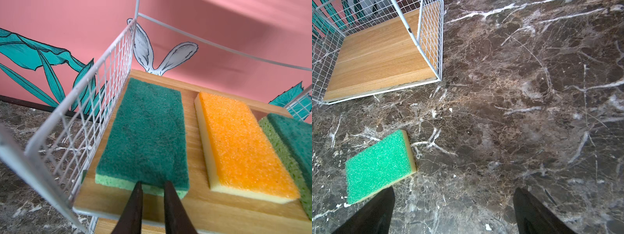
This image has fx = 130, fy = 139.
<question>What is the fingertip distance to the green sponge seen at (379, 166) in inches? A rough figure will do. Tell me briefly.</question>
<answer>It measures 6 inches.</answer>
